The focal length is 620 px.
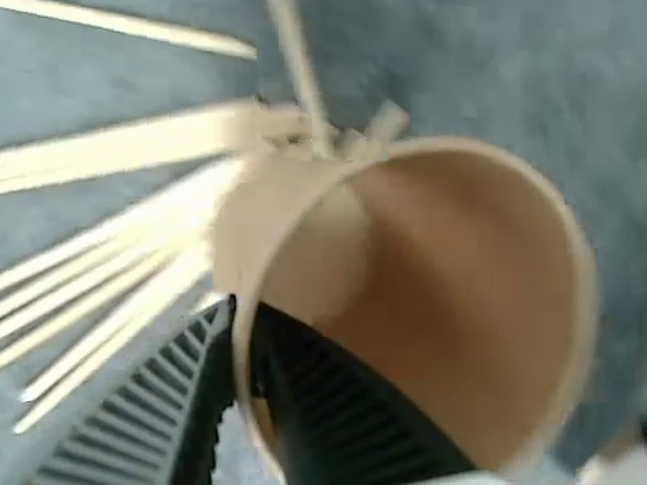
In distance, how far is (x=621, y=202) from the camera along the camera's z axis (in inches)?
8.78

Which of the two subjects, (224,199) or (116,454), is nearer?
(116,454)

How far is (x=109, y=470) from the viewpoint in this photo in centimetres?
8.5

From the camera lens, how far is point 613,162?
0.220 metres

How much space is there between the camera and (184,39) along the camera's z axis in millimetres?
233

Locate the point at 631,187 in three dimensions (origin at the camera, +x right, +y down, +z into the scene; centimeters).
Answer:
(10.7, -1.9, 22.1)

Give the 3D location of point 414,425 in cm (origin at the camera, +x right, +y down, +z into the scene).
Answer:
(1.4, 2.8, 9.6)

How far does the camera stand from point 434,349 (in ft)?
0.602

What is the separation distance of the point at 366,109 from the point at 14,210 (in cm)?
15.9

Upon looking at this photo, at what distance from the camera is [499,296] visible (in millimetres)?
168

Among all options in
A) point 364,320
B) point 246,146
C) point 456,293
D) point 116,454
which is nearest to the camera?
point 116,454

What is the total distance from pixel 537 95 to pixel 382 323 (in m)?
0.097

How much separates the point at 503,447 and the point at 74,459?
102 millimetres

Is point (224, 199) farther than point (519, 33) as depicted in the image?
Yes

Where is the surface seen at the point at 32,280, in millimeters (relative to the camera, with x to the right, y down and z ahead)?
(-130, 17, 273)

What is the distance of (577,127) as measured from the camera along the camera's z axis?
0.219 metres

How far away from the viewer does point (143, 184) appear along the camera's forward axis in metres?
0.253

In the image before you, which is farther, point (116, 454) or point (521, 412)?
point (521, 412)

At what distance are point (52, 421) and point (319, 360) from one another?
0.227 metres

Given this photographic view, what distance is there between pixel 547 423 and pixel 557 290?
3.1 cm

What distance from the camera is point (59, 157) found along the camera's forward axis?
0.832ft

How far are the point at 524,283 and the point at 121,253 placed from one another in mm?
170

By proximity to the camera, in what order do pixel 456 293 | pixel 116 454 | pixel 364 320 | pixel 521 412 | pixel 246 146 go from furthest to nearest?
pixel 246 146 > pixel 364 320 > pixel 456 293 > pixel 521 412 > pixel 116 454
